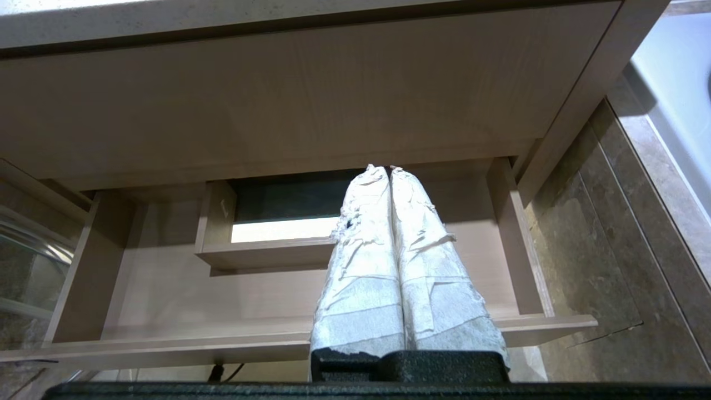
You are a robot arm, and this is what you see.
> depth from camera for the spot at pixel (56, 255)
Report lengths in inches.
31.5 inches
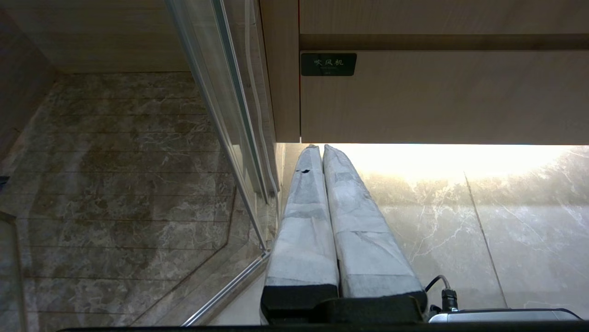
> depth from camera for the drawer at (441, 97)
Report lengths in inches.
22.7 inches
